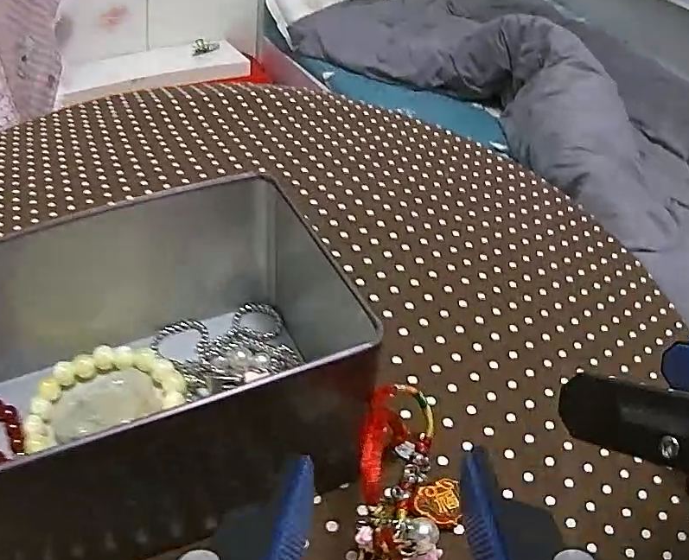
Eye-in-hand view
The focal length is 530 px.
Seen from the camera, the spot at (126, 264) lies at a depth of 19 cm.
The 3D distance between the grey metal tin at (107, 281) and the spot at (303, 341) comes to 8 cm.
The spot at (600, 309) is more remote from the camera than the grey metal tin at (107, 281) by 7 cm.
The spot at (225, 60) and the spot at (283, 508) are 155 cm apart.
